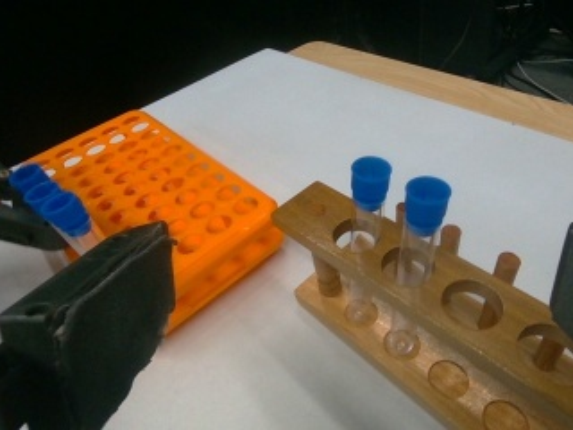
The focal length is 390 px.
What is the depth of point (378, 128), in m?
0.41
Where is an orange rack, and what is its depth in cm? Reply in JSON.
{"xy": [142, 176], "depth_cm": 31.3}
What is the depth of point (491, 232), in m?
0.28
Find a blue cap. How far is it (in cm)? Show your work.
Pixel: (371, 167)
Opposite edges: (371, 156), (371, 210)
Span in the image = 210 − 156 = 54 px
Real span ≈ 2.2 cm
Distance from the camera = focal length × real span ÷ span in the image = 390 × 2.2 ÷ 54 = 15.9 cm
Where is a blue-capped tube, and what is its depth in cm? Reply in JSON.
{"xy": [428, 192], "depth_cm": 14.3}
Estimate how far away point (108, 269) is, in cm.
6.6
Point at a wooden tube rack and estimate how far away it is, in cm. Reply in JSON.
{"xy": [496, 373], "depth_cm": 13.5}
